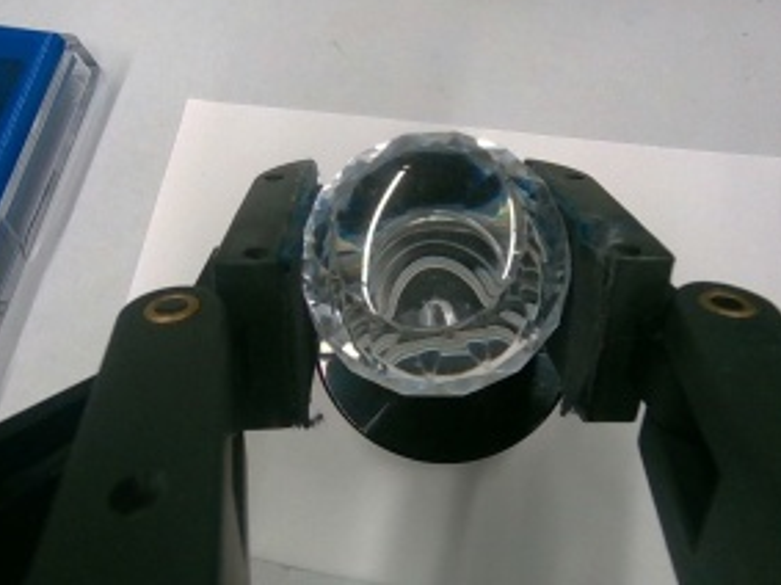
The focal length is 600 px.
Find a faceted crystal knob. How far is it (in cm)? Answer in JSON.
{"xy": [434, 238], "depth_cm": 10.2}
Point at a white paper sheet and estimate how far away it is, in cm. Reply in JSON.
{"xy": [536, 514], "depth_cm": 12.0}
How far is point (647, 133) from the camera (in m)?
0.14
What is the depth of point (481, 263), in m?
0.10
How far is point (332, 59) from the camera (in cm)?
15.8
